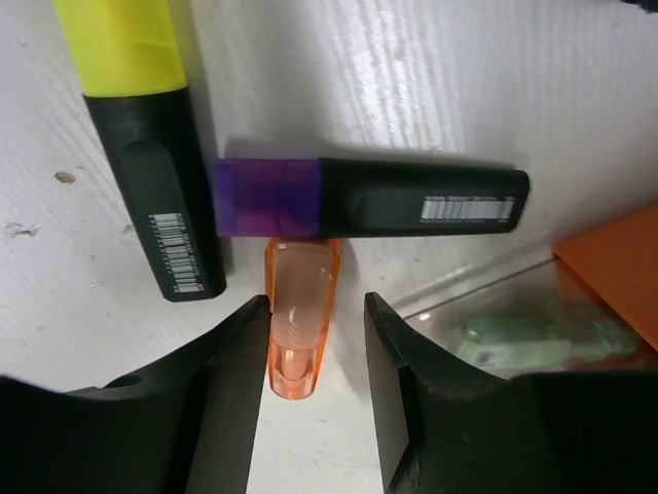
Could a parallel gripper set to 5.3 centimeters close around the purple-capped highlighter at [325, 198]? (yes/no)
yes

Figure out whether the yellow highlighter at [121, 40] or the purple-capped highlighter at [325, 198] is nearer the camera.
the yellow highlighter

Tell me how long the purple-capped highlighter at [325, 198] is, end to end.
10.2 centimeters

